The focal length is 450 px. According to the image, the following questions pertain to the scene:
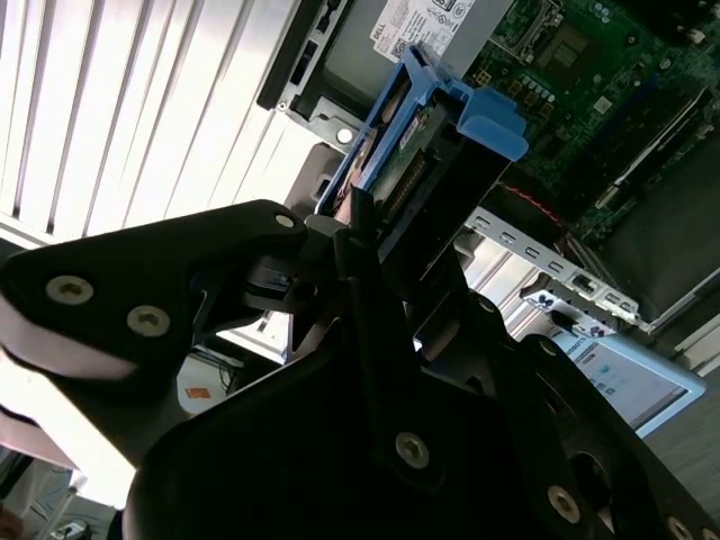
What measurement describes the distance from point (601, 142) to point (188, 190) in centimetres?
42.0

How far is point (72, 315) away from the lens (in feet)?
0.215

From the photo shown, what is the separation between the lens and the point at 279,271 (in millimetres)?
107

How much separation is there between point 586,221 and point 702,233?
11.5cm

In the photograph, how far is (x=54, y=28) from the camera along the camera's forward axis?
40.9cm

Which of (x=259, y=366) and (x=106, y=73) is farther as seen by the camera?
(x=259, y=366)

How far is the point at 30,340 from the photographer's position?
2.55 inches

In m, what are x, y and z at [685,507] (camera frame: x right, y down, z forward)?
(0.062, 0.046, 0.083)

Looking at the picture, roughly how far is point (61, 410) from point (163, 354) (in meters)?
0.018

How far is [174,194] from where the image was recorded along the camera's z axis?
0.493 metres

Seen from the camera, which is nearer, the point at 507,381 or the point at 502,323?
the point at 507,381

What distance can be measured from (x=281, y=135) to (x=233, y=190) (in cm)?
8.5

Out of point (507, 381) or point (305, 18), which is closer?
point (507, 381)

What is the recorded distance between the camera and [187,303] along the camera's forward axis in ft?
0.252

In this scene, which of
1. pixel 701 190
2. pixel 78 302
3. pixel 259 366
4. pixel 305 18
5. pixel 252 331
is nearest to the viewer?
pixel 78 302

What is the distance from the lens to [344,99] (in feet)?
0.898

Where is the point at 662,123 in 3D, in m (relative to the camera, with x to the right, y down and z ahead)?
(0.238, -0.113, 0.346)

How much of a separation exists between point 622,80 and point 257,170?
0.357m

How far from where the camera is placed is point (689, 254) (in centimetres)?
35.7

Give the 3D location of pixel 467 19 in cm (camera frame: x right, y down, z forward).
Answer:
(6.2, -14.2, 25.2)

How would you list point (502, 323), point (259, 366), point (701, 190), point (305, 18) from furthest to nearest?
point (259, 366) → point (701, 190) → point (305, 18) → point (502, 323)

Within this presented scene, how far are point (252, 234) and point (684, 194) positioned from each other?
44.2 centimetres

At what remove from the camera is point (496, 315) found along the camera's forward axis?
0.121 metres
